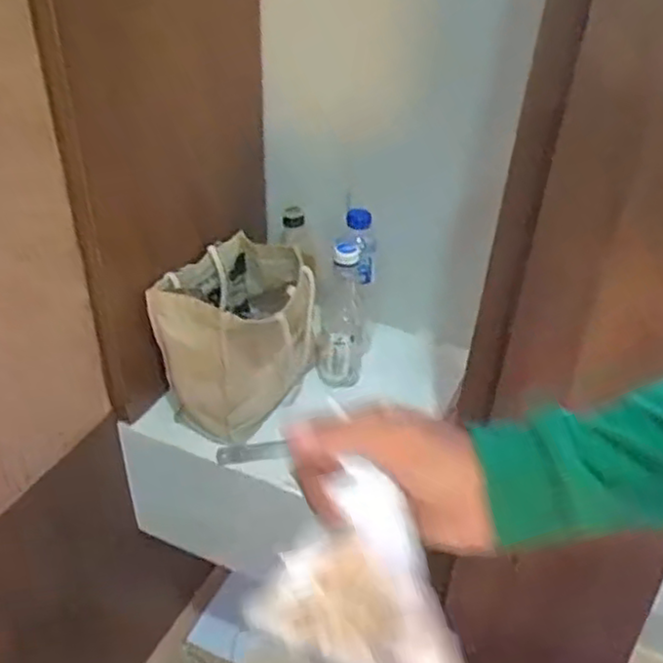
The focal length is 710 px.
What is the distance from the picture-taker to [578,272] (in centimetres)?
63.8

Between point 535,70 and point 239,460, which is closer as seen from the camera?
point 535,70

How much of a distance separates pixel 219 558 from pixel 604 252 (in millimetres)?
626

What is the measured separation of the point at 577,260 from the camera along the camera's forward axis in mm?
633

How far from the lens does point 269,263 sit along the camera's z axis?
2.790 feet

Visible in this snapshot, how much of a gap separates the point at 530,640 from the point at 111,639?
66.5 cm

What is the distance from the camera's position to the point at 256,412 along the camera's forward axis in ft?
2.737

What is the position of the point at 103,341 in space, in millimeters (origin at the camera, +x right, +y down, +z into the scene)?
(-266, 12, 824)

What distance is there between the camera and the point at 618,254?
2.044 feet

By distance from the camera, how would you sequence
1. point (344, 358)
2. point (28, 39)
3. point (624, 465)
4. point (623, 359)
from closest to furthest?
1. point (624, 465)
2. point (28, 39)
3. point (623, 359)
4. point (344, 358)

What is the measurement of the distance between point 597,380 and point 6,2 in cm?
59.9

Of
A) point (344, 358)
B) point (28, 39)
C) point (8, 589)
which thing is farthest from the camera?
point (8, 589)

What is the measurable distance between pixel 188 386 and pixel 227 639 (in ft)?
1.751

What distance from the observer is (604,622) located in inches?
29.19

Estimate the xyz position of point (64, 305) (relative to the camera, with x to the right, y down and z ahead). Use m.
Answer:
(-0.243, -0.024, 0.643)

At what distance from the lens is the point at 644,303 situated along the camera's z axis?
636 millimetres

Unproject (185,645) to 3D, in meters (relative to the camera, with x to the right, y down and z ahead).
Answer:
(-0.229, 0.493, 1.108)

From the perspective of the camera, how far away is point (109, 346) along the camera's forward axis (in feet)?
2.734

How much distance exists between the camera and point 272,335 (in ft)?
2.714

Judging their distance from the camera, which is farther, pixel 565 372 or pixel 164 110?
pixel 164 110

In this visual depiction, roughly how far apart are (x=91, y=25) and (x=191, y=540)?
0.645 meters
